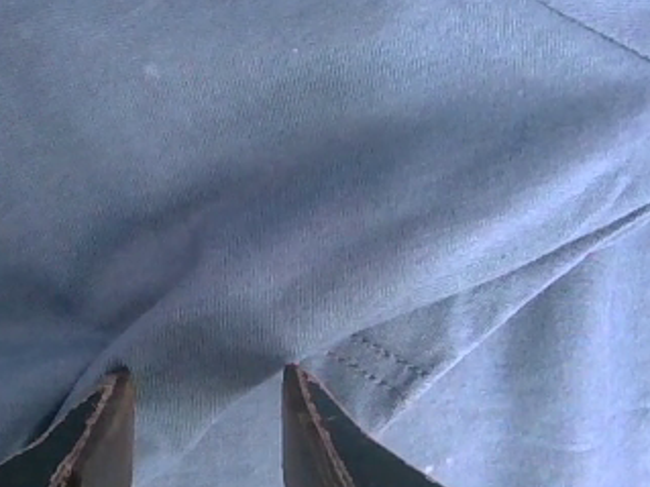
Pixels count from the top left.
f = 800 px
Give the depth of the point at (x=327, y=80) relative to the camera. The estimated depth of the point at (x=327, y=80) from the camera is 15.4 centimeters.
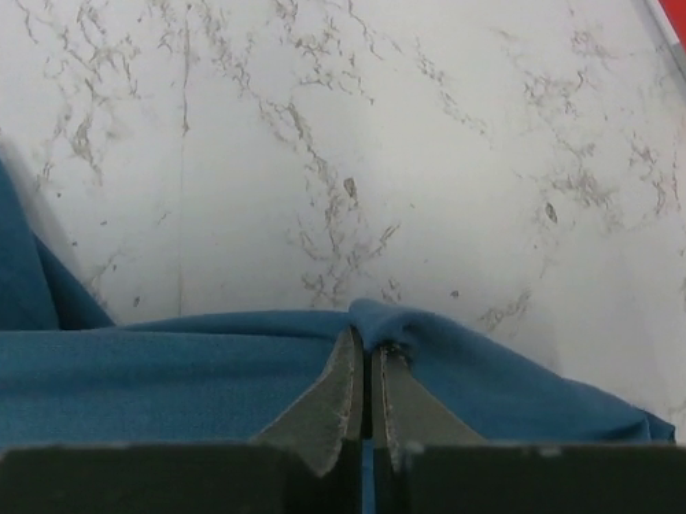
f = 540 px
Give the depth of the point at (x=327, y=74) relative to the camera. The estimated depth of the point at (x=327, y=74) from the camera is 37.1 centimeters.
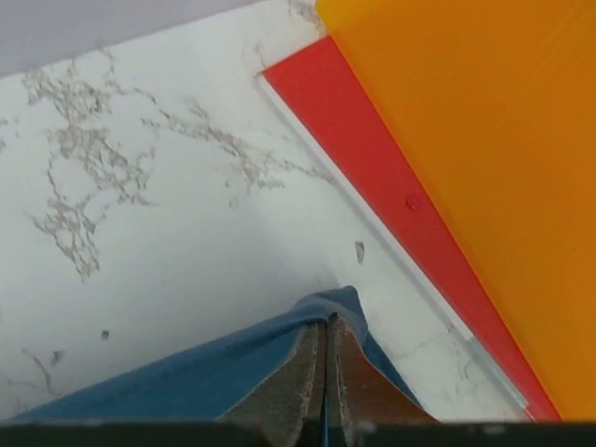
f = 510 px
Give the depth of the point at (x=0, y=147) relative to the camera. The estimated depth of the point at (x=0, y=147) from the camera is 30.8 centimeters.
